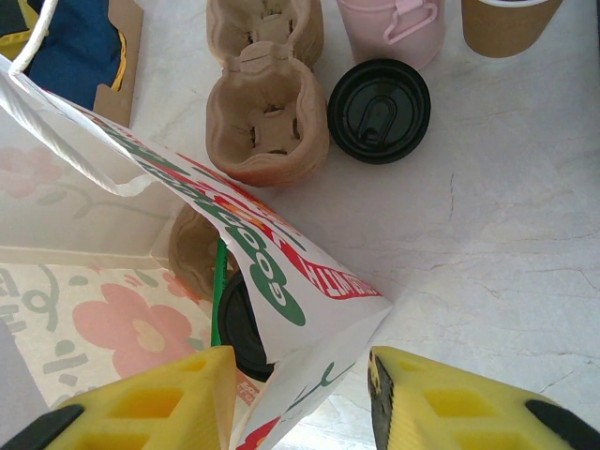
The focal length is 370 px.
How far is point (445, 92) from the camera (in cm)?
35.3
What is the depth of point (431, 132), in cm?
35.1
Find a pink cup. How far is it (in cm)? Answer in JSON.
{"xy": [405, 30], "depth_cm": 30.1}
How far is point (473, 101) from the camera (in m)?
0.343
